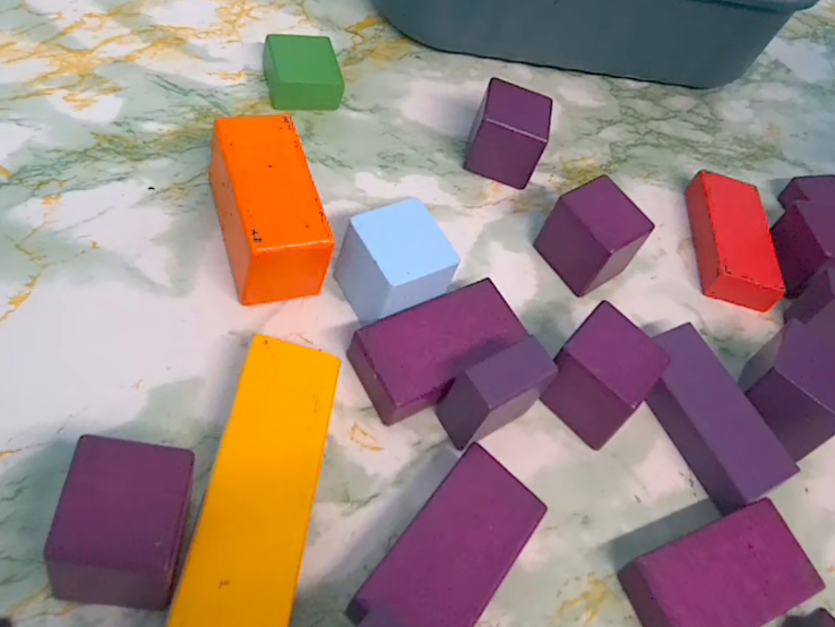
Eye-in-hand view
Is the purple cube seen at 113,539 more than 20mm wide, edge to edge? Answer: Yes
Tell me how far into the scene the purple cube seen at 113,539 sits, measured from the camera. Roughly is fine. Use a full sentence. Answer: From where the picture was taken, the purple cube seen at 113,539 is about 181mm away.
